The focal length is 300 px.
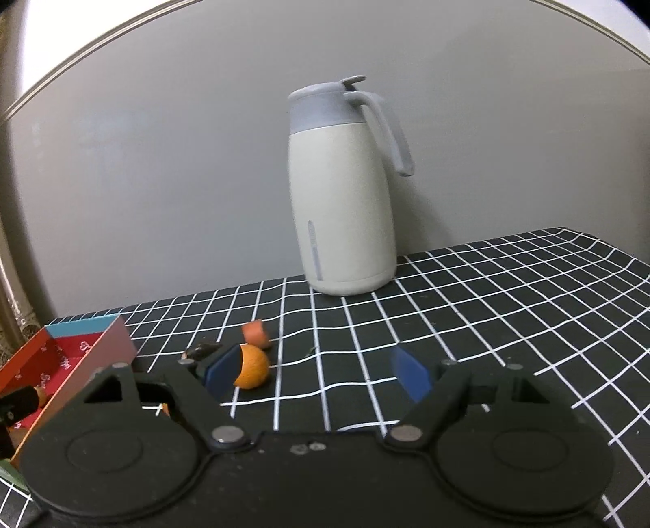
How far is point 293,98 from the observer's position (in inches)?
12.51

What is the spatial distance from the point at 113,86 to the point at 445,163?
611 millimetres

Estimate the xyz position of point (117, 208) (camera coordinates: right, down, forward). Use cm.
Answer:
(-36.9, -12.1, 45.6)

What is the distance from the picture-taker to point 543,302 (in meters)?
0.270

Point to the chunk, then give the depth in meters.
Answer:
(256,332), 0.288 meters

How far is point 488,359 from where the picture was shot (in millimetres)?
221

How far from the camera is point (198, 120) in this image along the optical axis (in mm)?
414

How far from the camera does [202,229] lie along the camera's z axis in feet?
1.567

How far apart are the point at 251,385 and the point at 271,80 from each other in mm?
427

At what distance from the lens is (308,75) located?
15.59 inches

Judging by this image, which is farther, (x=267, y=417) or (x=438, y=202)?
(x=438, y=202)

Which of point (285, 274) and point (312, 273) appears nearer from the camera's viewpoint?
point (312, 273)

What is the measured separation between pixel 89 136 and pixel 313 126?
0.445 m

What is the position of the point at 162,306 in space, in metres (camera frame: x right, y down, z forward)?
(-0.258, 0.053, 0.451)

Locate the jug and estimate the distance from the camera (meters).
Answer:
(344, 190), 0.331 meters

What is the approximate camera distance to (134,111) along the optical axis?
15.67 inches

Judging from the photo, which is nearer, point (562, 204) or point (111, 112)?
point (111, 112)

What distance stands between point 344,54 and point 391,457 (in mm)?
507

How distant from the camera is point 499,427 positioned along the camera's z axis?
51 mm
